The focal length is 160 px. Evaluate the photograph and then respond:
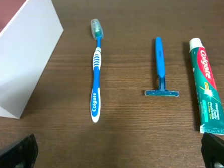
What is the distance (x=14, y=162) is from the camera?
7.7cm

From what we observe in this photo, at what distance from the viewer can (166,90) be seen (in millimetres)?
215

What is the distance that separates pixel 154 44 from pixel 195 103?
12.2 centimetres

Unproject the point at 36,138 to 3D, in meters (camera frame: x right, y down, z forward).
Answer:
(-0.095, 0.069, 0.208)

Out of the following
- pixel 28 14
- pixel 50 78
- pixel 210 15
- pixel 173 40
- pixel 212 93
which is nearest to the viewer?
pixel 212 93

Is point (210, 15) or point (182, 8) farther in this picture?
point (182, 8)

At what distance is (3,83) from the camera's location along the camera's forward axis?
194 mm

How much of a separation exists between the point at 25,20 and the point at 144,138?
216 mm

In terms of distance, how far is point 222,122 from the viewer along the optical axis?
18.4 cm

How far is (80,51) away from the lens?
0.950 feet

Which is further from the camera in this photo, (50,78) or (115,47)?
(115,47)

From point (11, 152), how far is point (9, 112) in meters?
0.158

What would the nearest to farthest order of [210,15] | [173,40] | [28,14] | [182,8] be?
[28,14] → [173,40] → [210,15] → [182,8]

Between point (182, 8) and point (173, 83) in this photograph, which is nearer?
point (173, 83)

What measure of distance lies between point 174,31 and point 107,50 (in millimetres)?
128

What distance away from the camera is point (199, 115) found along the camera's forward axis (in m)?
0.202

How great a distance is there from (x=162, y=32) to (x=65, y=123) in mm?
228

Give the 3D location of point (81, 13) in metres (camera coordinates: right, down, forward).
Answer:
(-0.067, -0.155, 0.358)

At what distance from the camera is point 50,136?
0.680 feet

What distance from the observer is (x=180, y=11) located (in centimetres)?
32.6

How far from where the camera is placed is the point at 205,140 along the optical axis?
0.091 m

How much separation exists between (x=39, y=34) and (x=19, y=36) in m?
0.044

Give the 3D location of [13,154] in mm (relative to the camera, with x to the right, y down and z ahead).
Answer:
(-45, 32, 75)
